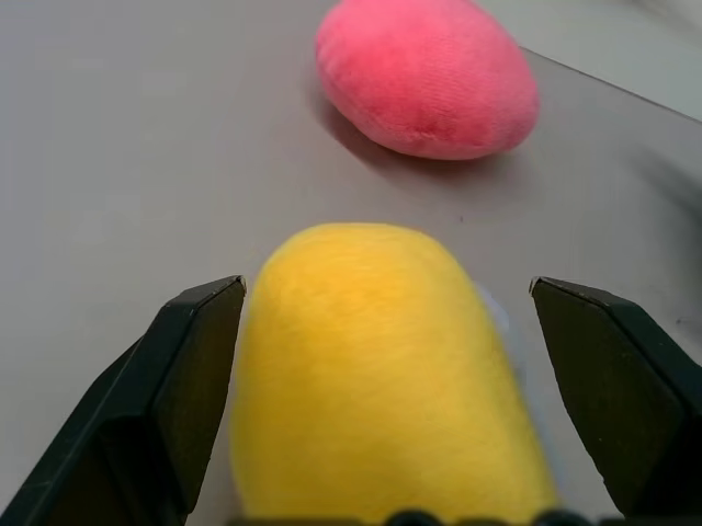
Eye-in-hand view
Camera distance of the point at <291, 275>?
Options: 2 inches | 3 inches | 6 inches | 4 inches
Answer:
4 inches
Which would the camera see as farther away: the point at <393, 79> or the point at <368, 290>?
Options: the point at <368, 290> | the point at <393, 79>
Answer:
the point at <393, 79>
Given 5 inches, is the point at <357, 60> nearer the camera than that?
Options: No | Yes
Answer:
No
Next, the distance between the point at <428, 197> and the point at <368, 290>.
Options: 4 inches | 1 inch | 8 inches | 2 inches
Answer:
4 inches
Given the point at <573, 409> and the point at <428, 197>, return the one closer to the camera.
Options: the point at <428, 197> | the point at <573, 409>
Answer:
the point at <573, 409>
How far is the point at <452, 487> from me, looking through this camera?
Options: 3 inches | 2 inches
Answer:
3 inches
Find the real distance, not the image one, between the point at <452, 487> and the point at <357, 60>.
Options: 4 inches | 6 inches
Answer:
6 inches
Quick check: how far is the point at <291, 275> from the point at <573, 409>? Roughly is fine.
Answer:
3 inches
